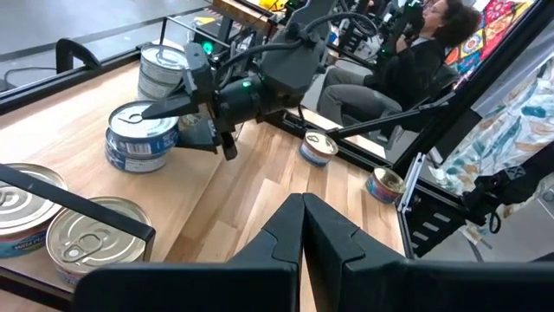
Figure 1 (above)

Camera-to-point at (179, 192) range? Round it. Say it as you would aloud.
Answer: thirty-nine centimetres
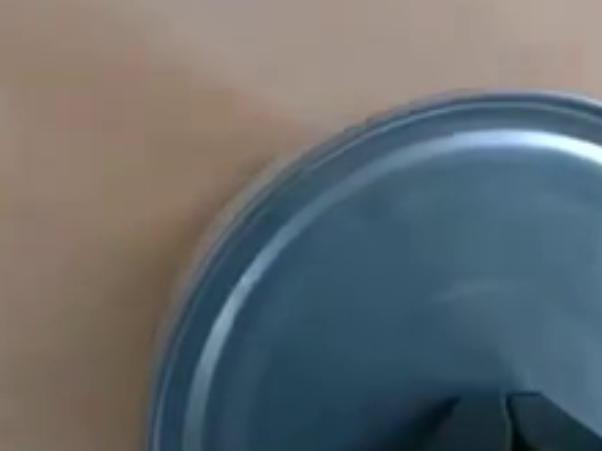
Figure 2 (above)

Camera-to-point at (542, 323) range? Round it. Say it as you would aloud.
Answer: twelve centimetres
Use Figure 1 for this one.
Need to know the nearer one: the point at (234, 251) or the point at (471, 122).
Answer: the point at (234, 251)
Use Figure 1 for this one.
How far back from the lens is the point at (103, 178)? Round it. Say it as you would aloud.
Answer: thirty-six centimetres
